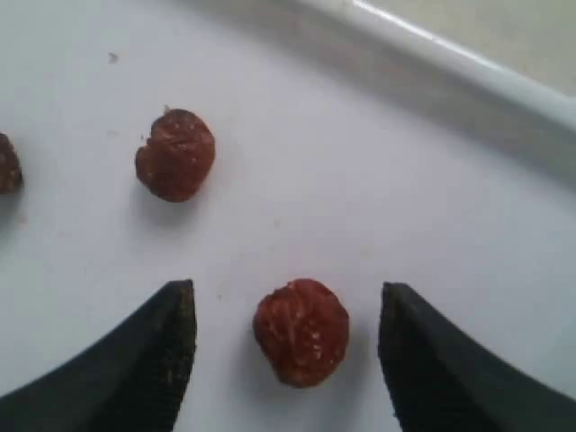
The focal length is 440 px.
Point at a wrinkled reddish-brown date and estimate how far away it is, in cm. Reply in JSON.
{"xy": [301, 324], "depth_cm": 11.7}
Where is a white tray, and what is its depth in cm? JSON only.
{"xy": [374, 164], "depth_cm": 12.9}
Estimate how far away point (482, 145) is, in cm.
12.4
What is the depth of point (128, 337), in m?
0.09
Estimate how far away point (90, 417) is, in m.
0.06
